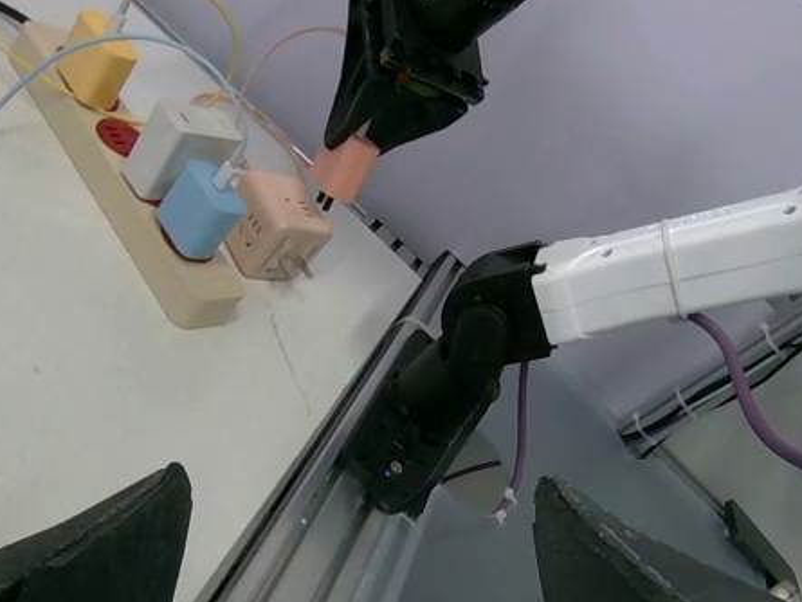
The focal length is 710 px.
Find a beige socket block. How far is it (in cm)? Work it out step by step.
Location: (280, 233)
Opposite edges: (270, 277), (290, 177)
Span in pixels = sqrt((290 - 270)^2 + (277 - 177)^2) = 102 px
Physical span ≈ 7.7 cm
Distance = focal length * physical span / span in pixels = 710 * 7.7 / 102 = 53.6 cm
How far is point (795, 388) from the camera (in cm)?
83.0
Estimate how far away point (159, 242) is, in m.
0.442
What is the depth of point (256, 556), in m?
0.386
